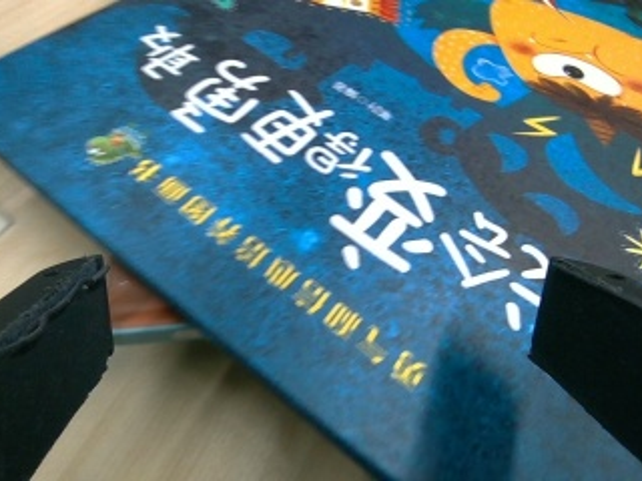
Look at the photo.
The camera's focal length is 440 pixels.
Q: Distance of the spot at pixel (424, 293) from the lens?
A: Approx. 4.0 inches.
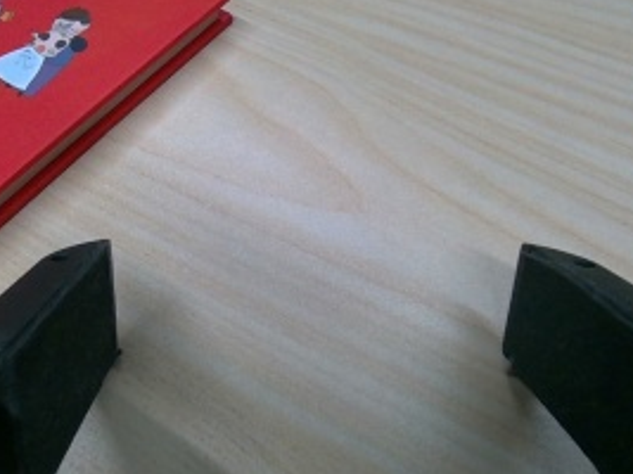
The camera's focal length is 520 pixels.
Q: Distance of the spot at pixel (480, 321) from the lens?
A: Approx. 4.3 inches.
